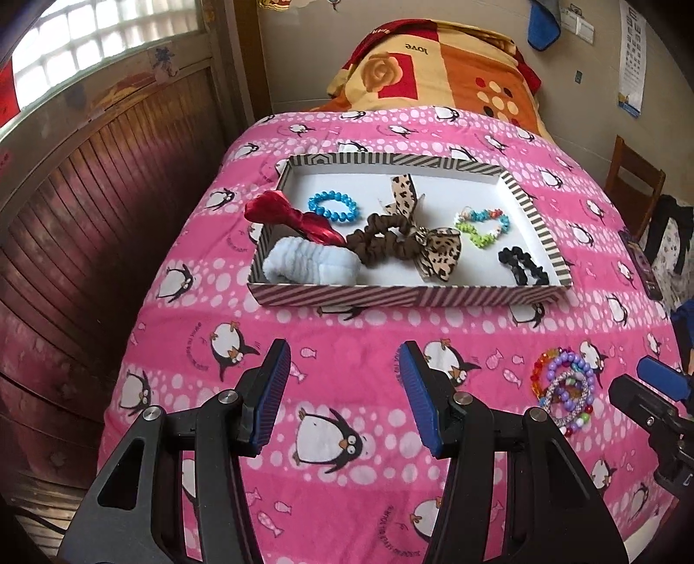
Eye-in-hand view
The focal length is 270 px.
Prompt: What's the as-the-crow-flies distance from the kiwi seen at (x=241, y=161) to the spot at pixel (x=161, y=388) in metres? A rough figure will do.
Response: I'd need a view that shows the kiwi, and this one doesn't.

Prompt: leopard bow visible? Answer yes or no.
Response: yes

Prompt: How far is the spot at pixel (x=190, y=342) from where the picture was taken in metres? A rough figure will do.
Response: The range from the camera to the spot at pixel (x=190, y=342) is 0.23m.

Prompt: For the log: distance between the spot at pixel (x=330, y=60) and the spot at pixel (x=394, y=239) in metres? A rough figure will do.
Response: Measured point to point, the spot at pixel (x=330, y=60) and the spot at pixel (x=394, y=239) are 0.70m apart.

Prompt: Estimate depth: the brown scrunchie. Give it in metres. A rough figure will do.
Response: Along the camera's viewing axis, the brown scrunchie is 0.26m out.

